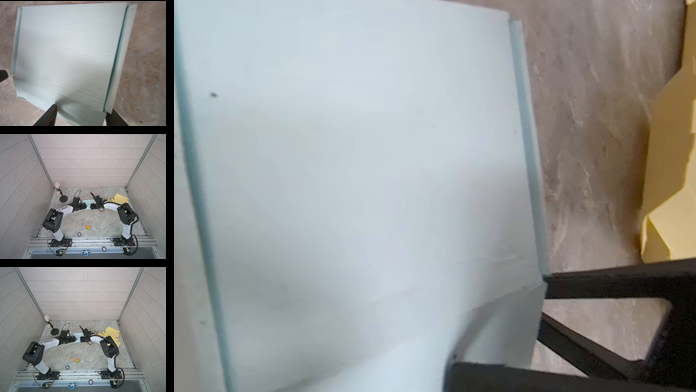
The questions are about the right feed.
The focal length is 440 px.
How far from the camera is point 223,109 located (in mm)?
98

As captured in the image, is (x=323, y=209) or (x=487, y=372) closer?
(x=323, y=209)

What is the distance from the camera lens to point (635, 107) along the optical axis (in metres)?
0.42

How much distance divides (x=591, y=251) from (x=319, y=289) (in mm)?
259

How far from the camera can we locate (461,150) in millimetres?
173

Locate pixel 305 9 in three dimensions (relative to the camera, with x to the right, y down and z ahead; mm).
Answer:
(-36, -49, 123)

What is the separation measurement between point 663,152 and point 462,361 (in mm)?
250

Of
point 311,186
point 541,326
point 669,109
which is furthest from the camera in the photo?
point 669,109

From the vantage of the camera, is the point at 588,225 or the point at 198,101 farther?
the point at 588,225

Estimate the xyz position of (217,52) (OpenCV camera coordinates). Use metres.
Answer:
(-0.052, -0.033, 0.099)

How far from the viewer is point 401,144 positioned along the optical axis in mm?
149

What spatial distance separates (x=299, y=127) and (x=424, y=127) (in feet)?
0.17

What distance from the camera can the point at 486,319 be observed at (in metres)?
0.18

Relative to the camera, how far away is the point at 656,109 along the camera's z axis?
40.1 centimetres

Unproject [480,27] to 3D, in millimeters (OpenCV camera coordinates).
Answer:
(14, -60, 190)

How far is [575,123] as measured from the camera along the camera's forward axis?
1.111ft

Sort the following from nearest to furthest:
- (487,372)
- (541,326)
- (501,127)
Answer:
(487,372) < (501,127) < (541,326)

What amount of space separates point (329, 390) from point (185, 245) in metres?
0.06

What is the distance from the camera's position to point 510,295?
0.626 ft

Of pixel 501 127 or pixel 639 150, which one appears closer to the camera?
pixel 501 127

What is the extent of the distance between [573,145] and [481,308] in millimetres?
185

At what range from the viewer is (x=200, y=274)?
9.0 centimetres

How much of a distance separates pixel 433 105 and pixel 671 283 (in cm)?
11.1
